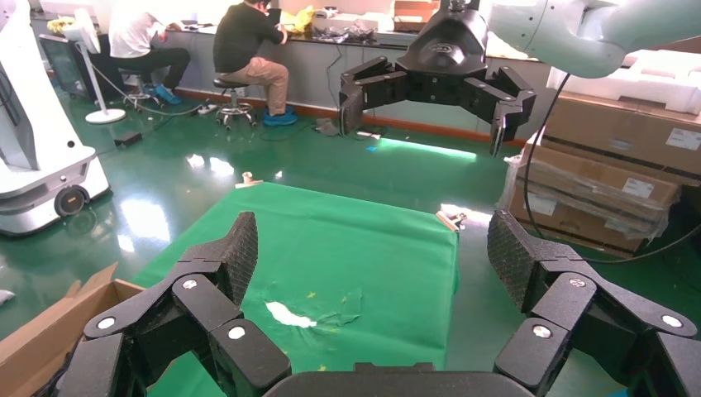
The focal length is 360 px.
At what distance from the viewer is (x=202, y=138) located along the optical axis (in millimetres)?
3150

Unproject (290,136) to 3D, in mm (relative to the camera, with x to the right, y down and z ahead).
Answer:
(-541, -586, 3202)

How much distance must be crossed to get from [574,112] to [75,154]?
272.1 cm

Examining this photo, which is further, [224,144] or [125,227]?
[224,144]

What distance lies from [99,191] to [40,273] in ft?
2.238

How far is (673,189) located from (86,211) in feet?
10.324

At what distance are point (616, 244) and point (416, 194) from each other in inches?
44.97

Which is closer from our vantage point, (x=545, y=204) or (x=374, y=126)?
(x=545, y=204)

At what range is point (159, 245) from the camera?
6.369 ft

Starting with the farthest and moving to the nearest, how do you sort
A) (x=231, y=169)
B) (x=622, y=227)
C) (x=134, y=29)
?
(x=134, y=29), (x=231, y=169), (x=622, y=227)

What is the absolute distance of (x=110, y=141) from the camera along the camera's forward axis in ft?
9.937

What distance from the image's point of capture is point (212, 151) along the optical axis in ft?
9.611

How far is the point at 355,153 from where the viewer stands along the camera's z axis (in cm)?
292.8

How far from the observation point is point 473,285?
176.3 cm

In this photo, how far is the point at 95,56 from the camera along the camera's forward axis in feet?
11.688

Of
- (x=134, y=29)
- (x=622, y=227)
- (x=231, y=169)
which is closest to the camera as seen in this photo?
(x=622, y=227)

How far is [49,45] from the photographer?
12.079 feet

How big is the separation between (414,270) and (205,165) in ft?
7.844

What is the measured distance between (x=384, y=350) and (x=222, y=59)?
2960 millimetres

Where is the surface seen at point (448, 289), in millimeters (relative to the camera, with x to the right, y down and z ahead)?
(184, 165, 681)

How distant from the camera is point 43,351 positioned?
538 millimetres

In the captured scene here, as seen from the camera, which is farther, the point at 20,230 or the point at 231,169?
the point at 231,169

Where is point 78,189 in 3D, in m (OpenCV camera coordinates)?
(-1.598, -0.076, 2.089)
